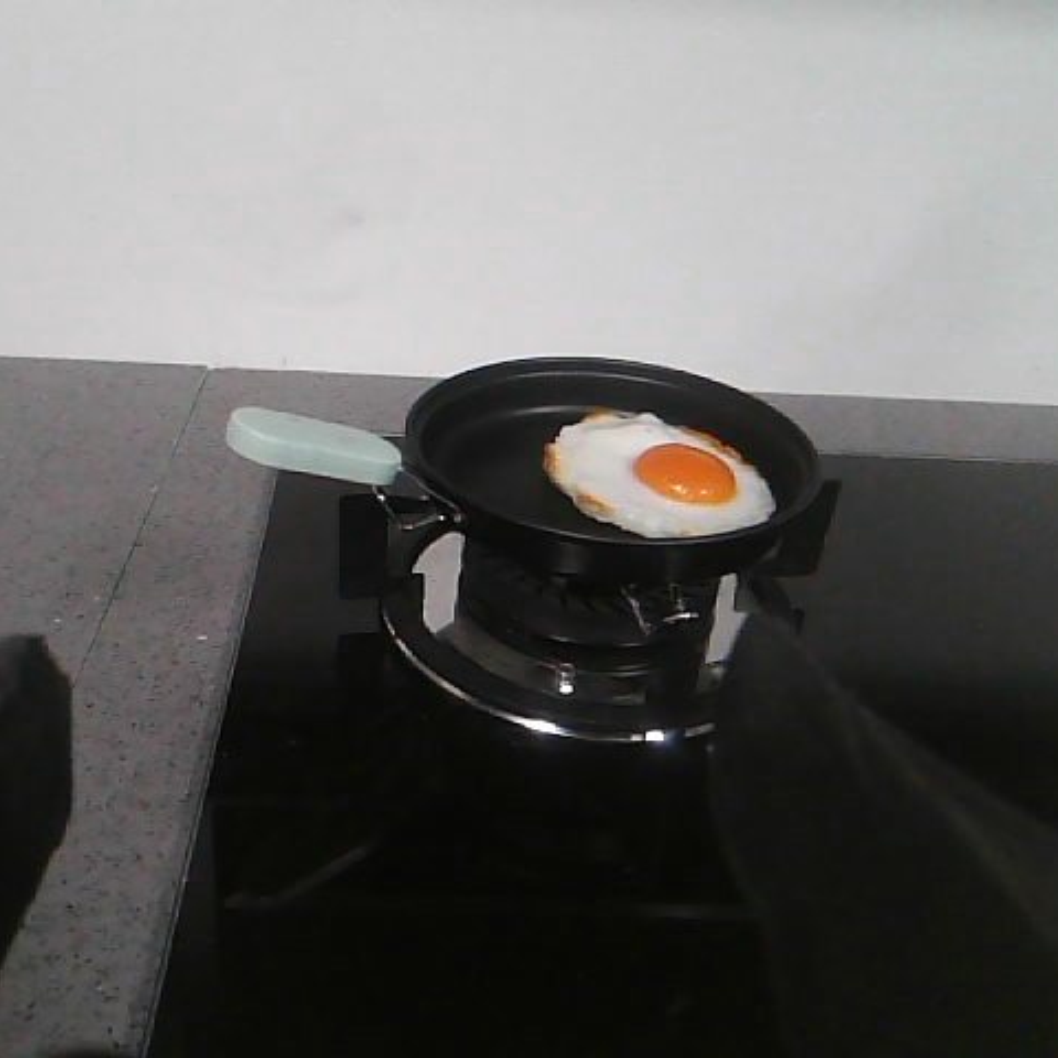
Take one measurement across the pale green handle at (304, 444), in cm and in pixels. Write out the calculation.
Real span ~ 6.2 cm
Opposite edges: (228, 430), (400, 462)
Span in the image = sqrt((400 - 228)**2 + (462 - 430)**2) = 175 px
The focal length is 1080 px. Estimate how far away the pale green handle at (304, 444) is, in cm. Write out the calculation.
Distance from the camera = focal length * real span / span in the image = 1080 * 6.2 / 175 = 38.3 cm
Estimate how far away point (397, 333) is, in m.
0.71
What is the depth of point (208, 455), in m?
0.60
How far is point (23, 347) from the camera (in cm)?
70.4
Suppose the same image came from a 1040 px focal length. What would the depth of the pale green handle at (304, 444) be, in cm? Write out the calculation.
Distance from the camera = focal length * real span / span in the image = 1040 * 6.2 / 175 = 36.8 cm
